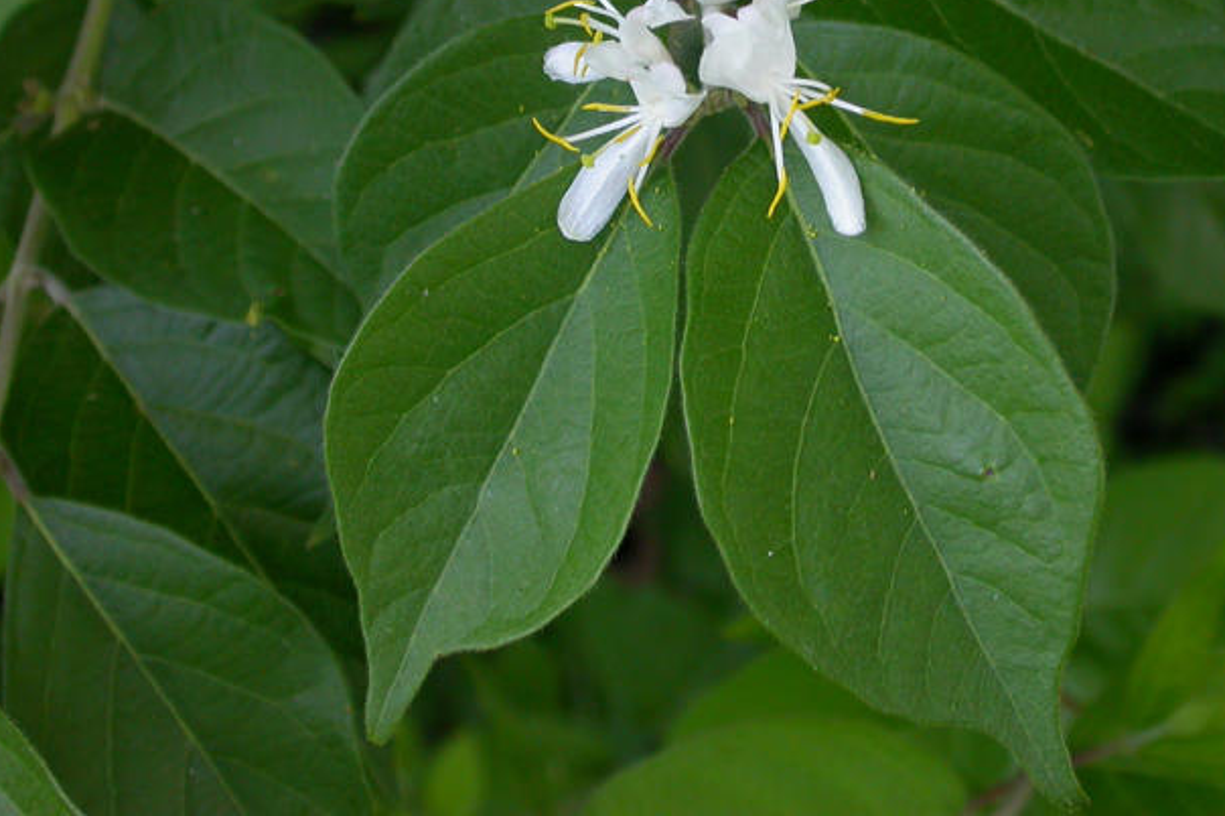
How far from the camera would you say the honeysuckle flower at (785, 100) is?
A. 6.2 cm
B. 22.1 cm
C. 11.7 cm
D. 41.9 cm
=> B
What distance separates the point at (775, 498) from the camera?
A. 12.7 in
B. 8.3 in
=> B
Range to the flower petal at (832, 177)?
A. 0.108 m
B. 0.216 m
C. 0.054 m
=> B
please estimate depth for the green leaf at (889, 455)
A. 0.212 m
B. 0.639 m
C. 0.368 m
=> A
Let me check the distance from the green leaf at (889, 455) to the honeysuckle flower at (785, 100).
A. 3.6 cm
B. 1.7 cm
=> A
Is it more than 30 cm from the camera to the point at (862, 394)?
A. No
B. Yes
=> A
